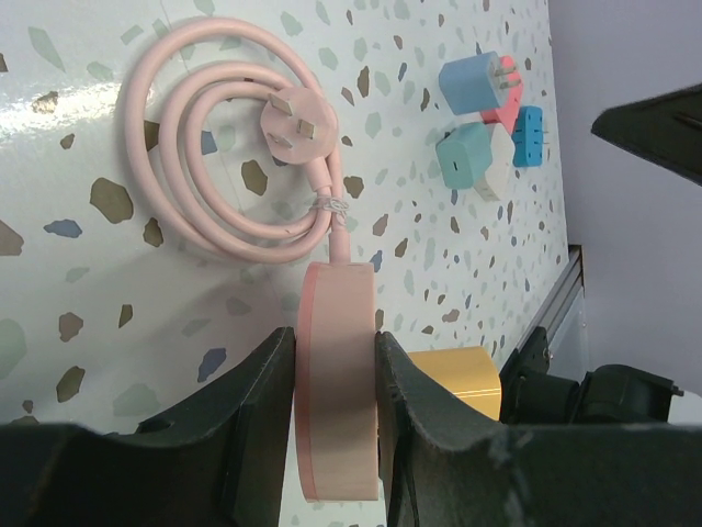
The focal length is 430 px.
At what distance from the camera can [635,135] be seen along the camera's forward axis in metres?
0.231

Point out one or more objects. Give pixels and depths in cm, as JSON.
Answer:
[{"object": "round pink socket", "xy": [333, 296], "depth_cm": 15.3}]

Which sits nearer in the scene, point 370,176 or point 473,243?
point 370,176

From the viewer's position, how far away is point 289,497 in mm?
257

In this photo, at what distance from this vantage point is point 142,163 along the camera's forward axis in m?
0.172

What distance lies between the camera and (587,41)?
53.6 centimetres

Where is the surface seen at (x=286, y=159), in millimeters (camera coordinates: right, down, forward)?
(-34, -52, 206)

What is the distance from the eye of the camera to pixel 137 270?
7.15 inches

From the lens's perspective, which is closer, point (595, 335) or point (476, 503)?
point (476, 503)

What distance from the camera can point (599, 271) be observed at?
681 mm

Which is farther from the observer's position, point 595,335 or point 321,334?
point 595,335

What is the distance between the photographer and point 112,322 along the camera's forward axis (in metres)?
0.175

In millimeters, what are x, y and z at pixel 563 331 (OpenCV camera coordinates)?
(306, 95, 633)

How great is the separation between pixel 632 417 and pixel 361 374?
37.5cm

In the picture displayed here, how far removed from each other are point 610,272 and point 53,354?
72.7 centimetres

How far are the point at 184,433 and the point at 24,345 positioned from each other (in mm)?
129

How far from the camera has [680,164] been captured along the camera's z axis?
222 millimetres

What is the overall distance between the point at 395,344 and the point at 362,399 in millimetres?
27
